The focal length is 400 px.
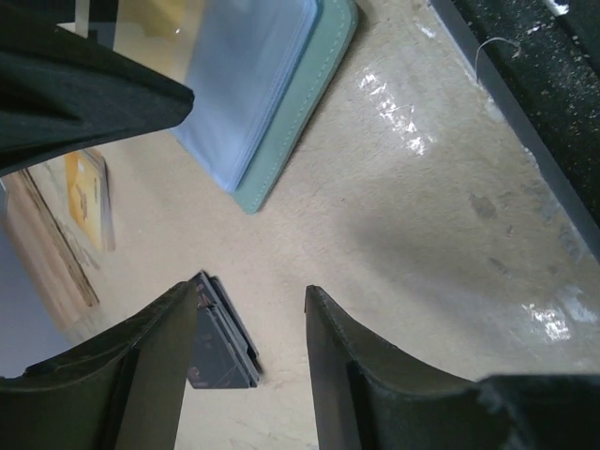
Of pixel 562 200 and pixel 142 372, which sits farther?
pixel 562 200

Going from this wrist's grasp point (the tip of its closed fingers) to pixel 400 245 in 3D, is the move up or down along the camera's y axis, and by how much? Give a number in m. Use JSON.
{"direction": "up", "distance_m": 0.018}

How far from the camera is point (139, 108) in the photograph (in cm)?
12.6

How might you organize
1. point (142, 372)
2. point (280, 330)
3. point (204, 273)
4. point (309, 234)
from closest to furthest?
1. point (142, 372)
2. point (309, 234)
3. point (280, 330)
4. point (204, 273)

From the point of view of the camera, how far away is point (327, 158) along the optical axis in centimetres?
15.7

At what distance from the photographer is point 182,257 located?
0.856 ft

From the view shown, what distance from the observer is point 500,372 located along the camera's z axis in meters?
0.144

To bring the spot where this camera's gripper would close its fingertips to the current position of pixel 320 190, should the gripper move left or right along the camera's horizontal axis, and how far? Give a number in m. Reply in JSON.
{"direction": "right", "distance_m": 0.026}

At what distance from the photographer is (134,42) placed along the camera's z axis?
178mm

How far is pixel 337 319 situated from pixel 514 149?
0.223 ft

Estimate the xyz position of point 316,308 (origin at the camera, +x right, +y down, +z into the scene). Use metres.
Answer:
(0.005, 0.025, 0.120)

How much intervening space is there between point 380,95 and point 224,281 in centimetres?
14.7

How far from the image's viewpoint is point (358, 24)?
0.130 meters

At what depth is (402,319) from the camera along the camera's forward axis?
16.2 cm

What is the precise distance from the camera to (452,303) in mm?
146

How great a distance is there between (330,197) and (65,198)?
1.032 ft

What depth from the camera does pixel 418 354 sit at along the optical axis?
0.538ft

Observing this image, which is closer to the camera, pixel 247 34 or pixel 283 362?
pixel 247 34

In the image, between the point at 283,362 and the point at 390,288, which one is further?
the point at 283,362

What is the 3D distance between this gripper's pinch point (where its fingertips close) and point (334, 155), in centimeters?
6.1

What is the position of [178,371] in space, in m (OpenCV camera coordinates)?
(-0.036, 0.043, 0.115)

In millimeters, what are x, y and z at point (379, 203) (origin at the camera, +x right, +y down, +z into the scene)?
(29, -8, 150)

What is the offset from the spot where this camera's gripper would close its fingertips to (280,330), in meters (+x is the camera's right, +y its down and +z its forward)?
(0.008, 0.032, 0.072)

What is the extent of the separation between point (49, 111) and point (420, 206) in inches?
4.83

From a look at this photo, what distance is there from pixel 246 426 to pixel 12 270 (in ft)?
1.788

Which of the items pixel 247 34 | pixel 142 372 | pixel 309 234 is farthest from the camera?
pixel 309 234

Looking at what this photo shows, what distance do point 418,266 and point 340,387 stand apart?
7.8cm
